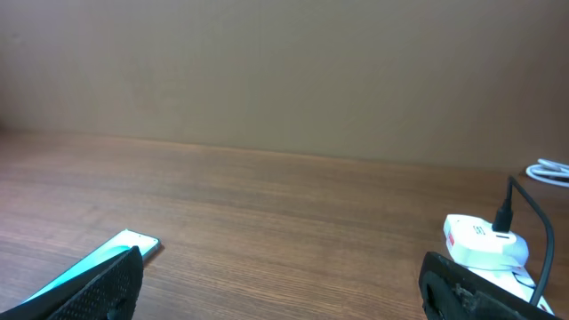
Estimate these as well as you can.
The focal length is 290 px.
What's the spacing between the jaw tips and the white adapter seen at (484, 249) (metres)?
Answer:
0.292 metres
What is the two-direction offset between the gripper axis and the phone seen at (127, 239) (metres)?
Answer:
left by 0.205 metres, then down by 0.182 metres
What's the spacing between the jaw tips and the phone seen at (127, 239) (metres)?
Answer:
0.355 metres
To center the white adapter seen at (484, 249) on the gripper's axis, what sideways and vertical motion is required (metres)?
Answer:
right by 0.206 metres, then down by 0.134 metres
